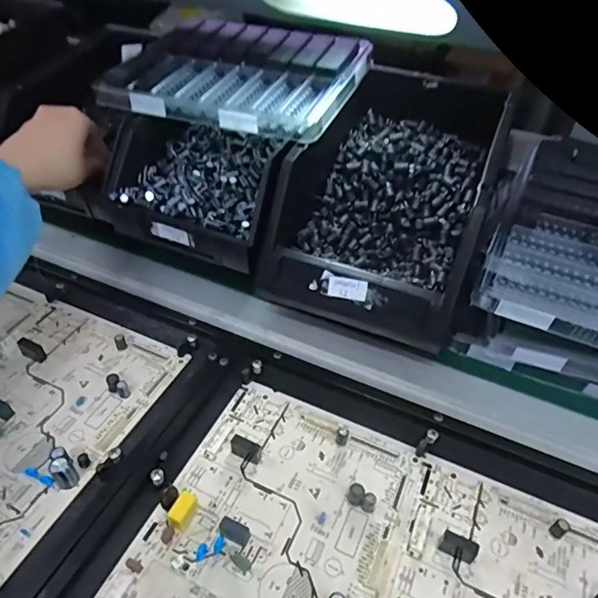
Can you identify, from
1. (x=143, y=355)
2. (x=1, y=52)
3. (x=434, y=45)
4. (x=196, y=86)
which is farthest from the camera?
(x=434, y=45)

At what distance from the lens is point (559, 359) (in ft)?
1.165

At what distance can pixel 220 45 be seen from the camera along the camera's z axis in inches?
19.03

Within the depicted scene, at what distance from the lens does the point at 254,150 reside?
46.3 centimetres

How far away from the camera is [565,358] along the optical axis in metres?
0.353

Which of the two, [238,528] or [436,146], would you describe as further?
[436,146]

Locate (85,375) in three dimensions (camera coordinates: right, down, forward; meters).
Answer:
(-0.167, 0.060, 0.381)

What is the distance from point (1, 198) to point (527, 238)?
383 millimetres

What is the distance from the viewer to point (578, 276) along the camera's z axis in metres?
0.358

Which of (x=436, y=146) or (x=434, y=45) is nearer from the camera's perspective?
(x=436, y=146)

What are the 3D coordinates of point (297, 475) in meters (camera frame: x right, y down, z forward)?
(-0.001, 0.119, 0.328)

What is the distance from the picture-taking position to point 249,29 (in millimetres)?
491

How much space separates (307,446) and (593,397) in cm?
22.1

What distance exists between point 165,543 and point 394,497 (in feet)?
0.482

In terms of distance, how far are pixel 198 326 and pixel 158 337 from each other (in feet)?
0.117

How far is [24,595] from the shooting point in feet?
0.875

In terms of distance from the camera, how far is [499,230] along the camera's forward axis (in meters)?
0.384

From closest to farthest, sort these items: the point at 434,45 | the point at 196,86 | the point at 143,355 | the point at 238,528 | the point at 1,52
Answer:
1. the point at 238,528
2. the point at 143,355
3. the point at 196,86
4. the point at 1,52
5. the point at 434,45

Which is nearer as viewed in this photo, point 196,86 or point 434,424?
point 434,424

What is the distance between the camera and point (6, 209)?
12.93 inches

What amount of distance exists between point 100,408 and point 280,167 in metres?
0.227

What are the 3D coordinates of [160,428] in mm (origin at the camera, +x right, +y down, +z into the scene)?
(-100, 93, 348)

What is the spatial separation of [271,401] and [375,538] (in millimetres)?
120
